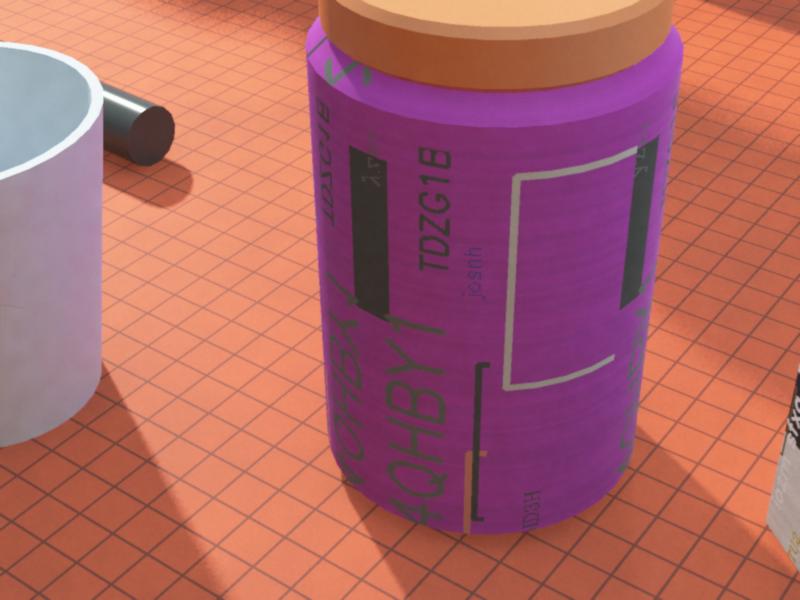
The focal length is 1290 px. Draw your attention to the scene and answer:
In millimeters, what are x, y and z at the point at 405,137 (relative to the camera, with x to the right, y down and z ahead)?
(1, -35, 276)

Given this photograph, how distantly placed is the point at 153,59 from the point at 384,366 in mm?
322

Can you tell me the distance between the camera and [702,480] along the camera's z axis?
363 mm

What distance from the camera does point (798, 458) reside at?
12.79 inches

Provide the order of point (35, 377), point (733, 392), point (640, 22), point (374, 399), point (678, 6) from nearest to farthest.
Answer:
point (640, 22) → point (374, 399) → point (35, 377) → point (733, 392) → point (678, 6)

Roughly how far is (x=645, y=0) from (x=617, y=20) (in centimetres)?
1.1

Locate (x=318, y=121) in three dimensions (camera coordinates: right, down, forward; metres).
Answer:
(-0.019, -0.041, 0.299)

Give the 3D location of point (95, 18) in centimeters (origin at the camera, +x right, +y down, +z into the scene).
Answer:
(-14.9, -13.8, 63.1)

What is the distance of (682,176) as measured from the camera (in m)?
0.501

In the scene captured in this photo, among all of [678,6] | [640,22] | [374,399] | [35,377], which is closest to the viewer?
[640,22]

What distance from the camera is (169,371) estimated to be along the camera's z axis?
40.5cm

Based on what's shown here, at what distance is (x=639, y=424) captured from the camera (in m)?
0.382

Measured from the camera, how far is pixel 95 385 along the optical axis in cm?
39.7

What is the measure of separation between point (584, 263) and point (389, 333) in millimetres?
50

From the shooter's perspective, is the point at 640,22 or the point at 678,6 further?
the point at 678,6

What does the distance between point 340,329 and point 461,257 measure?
5.0 cm

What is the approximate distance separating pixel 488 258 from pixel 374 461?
0.078m

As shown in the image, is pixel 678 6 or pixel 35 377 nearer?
pixel 35 377

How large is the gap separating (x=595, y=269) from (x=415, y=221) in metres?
0.044

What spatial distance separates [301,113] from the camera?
21.53 inches

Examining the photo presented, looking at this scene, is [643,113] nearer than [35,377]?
Yes

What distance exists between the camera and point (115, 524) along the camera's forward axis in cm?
35.1

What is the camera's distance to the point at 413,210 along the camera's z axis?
11.24 inches
